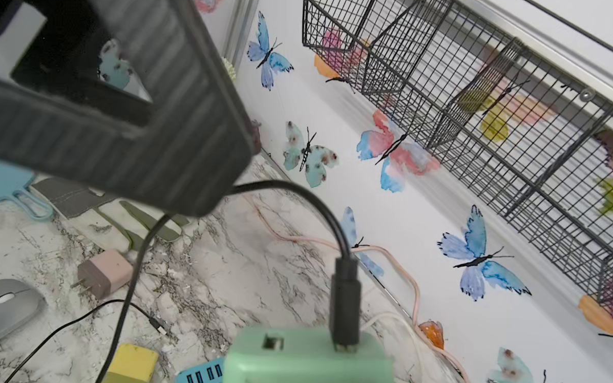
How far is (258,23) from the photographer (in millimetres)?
744

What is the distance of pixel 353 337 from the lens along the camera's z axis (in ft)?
0.27

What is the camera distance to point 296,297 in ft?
1.68

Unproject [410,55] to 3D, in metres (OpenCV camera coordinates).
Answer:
(0.149, -0.180, 0.520)

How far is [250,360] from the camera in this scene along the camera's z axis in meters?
0.07

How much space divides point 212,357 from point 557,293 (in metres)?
0.47

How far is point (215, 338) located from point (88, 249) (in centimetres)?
19.3

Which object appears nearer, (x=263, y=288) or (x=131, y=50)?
(x=131, y=50)

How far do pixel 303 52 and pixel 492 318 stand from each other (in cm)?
54.3

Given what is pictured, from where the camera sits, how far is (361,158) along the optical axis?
2.084 feet

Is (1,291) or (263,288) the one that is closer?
(1,291)

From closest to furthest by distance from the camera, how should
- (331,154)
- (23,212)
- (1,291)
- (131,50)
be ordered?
(131,50) < (1,291) < (23,212) < (331,154)

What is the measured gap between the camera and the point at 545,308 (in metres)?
0.48

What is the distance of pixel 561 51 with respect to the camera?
42.4cm

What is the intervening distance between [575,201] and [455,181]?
0.15 meters

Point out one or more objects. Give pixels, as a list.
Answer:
- black cable plug (345, 301)

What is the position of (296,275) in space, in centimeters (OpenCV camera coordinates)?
(-1.7, 12.7, 54.4)

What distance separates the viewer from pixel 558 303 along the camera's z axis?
0.47 meters
